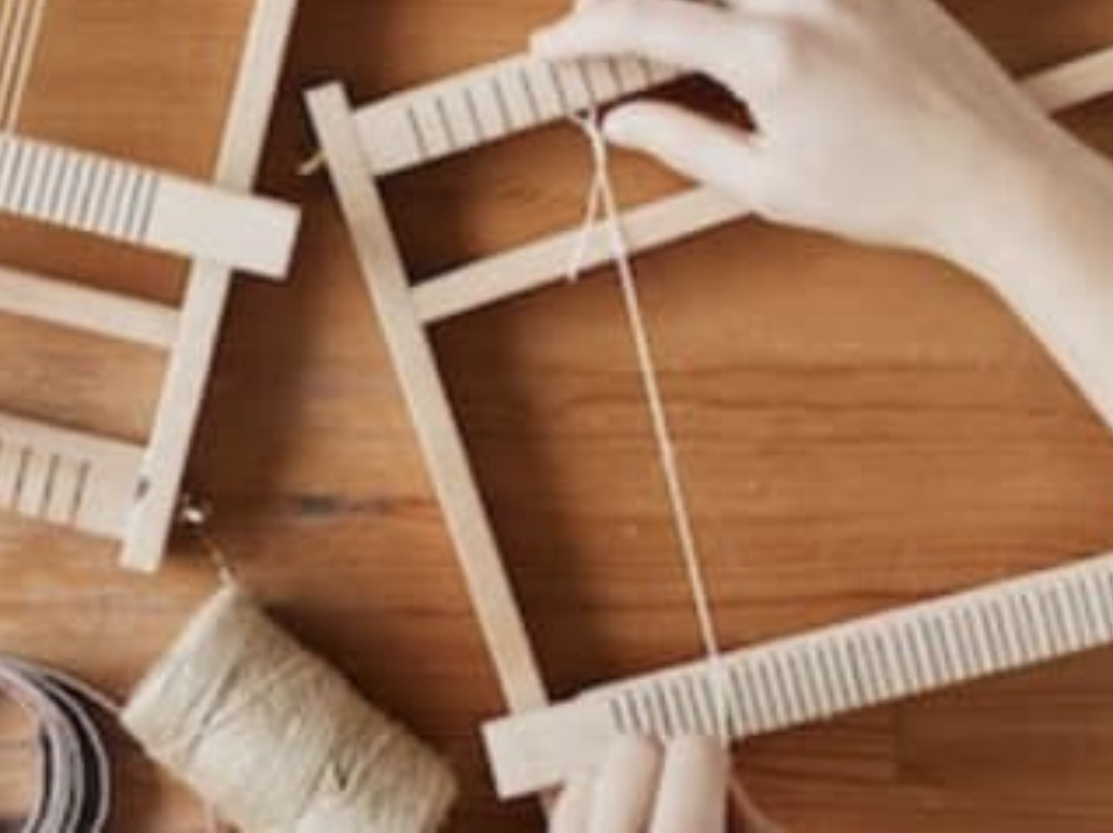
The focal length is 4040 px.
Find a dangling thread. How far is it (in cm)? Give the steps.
Position in the image: (652, 390)
Edges: (582, 117), (729, 733)
Apparent size = √((729 - 582)² + (733 - 117)²) = 633 px
Physical size ≈ 19.8 cm
Distance from the camera = focal length · physical size / apparent size = 4040 · 19.8 / 633 = 126.4 cm
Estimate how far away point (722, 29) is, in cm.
121.0
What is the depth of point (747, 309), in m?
1.276
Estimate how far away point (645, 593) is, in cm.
127.3
